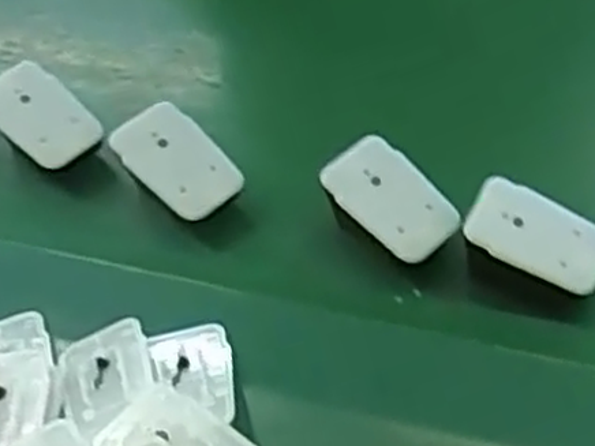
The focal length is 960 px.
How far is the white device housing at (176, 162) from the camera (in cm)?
52.5
